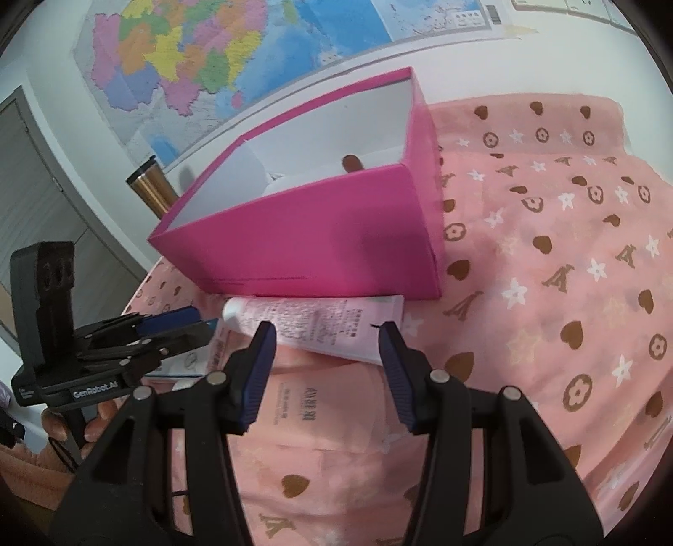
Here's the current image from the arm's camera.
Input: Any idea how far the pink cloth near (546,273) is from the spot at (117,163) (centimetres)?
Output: 108.9 cm
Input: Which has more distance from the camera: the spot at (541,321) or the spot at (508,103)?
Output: the spot at (508,103)
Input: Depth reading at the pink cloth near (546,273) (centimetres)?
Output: 12.7 cm
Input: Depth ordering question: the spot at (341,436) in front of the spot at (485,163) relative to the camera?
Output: yes
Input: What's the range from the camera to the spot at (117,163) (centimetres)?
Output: 64.4 cm
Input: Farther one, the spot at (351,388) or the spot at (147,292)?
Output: the spot at (147,292)
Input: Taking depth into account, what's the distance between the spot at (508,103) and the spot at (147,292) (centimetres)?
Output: 65.8 cm
